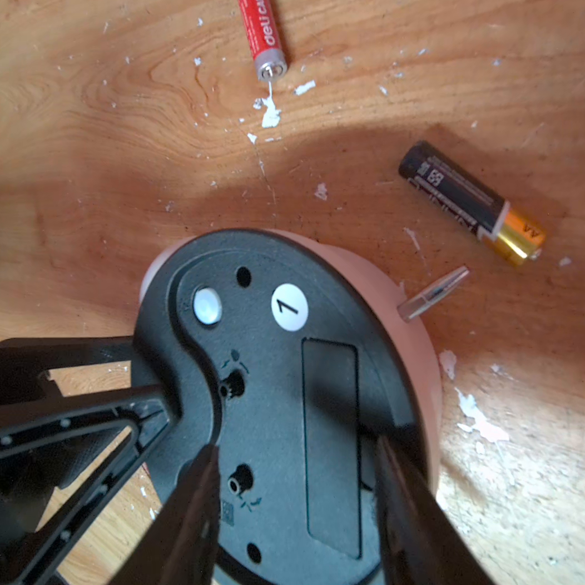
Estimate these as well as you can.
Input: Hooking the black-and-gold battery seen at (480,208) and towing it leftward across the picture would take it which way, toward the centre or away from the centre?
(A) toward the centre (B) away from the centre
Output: (A) toward the centre
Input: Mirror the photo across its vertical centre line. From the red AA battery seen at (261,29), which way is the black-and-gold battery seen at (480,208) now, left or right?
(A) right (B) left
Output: (B) left
